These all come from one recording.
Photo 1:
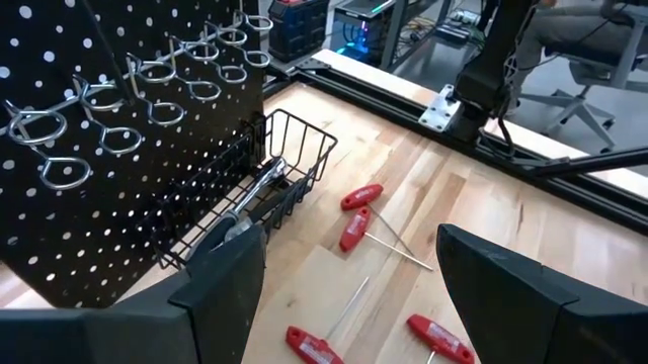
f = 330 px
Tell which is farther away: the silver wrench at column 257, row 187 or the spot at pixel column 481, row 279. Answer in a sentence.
The silver wrench at column 257, row 187 is the more distant one.
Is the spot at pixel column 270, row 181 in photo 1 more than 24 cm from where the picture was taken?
yes
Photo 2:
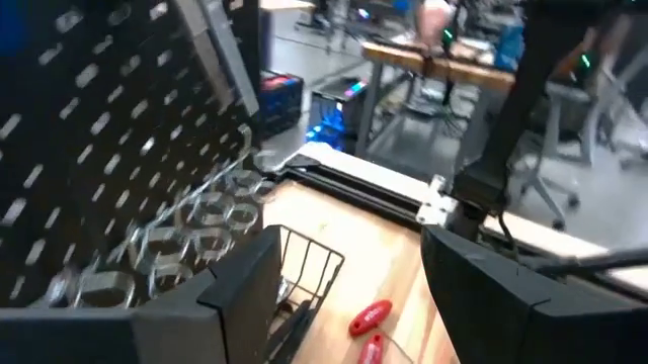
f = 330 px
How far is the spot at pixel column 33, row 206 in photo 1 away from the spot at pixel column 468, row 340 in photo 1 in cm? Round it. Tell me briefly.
roughly 42 cm
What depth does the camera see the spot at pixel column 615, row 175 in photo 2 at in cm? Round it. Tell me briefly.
Looks like 273 cm.
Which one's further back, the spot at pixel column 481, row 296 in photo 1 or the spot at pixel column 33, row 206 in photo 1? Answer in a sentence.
It's the spot at pixel column 33, row 206 in photo 1.
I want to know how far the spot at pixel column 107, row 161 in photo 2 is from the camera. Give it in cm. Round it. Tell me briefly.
Close to 18 cm.
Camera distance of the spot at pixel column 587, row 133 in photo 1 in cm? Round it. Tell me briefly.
217 cm or so.
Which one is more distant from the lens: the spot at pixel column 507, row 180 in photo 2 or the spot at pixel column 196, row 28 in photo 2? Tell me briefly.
Farther: the spot at pixel column 507, row 180 in photo 2
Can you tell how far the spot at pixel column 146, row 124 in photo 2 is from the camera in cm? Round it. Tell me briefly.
Estimated at 20 cm.
